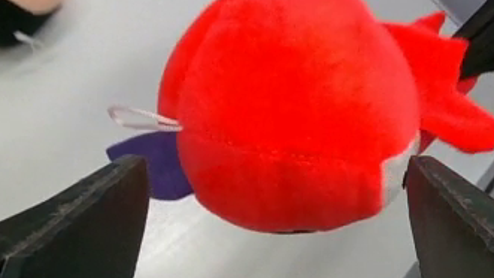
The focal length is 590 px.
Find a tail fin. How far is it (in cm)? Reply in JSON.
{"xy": [452, 117], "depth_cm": 26.6}
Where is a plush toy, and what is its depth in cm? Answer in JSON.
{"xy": [297, 105], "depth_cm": 20.8}
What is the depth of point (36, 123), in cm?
49.4
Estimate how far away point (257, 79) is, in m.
0.212
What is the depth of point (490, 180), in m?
0.672
